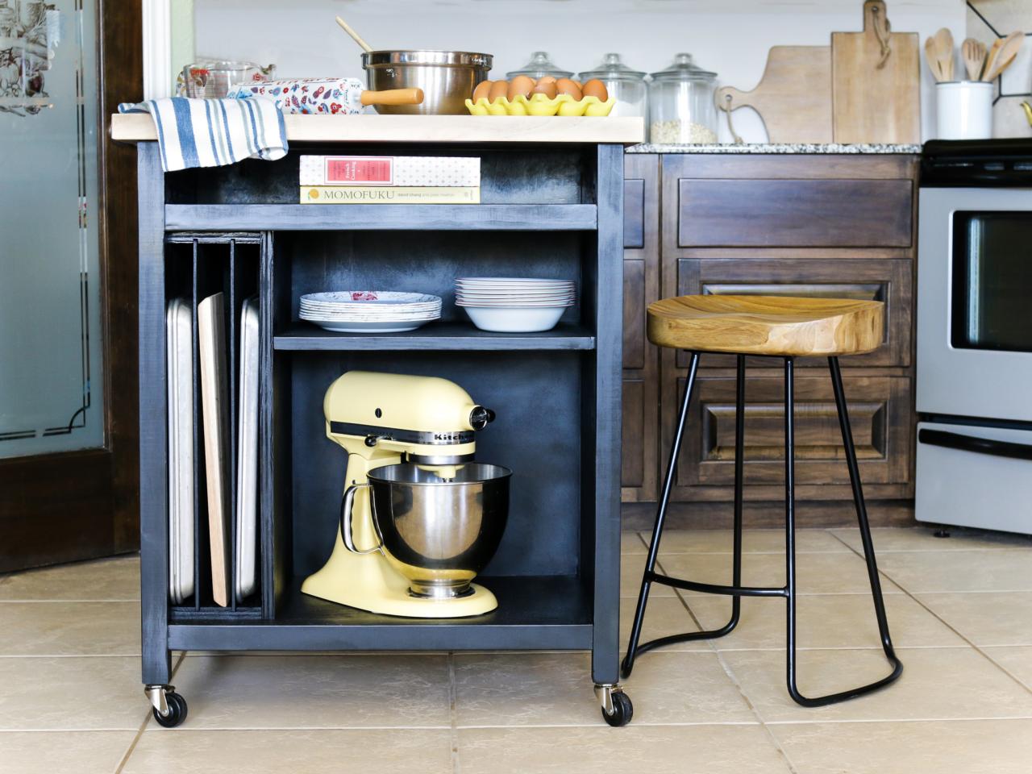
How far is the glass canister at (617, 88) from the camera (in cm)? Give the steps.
Edge pixels: (579, 77), (647, 77)
Real span parallel to the image plane ≈ 19.8 cm
Apparent span = 647 - 579 = 68 px
Focal length ≈ 1200 px
Distance = focal length × real span / apparent span = 1200 × 19.8 / 68 = 349.4 cm
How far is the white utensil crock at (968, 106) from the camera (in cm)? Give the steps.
Edge pixels: (965, 80), (965, 140)
Real span parallel to the image plane ≈ 17.0 cm
Apparent span = 140 - 80 = 60 px
Distance = focal length × real span / apparent span = 1200 × 17.0 / 60 = 340.0 cm
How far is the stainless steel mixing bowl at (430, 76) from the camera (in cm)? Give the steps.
Edge pixels: (361, 64), (492, 64)
Real span parallel to the image plane ≈ 20.4 cm
Apparent span = 492 - 361 = 131 px
Distance = focal length × real span / apparent span = 1200 × 20.4 / 131 = 186.9 cm
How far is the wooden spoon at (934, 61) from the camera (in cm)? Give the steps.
Edge pixels: (930, 36), (943, 81)
Real span parallel to the image plane ≈ 13.9 cm
Apparent span = √((943 - 930)² + (81 - 36)²) = 47 px
Distance = focal length × real span / apparent span = 1200 × 13.9 / 47 = 354.9 cm
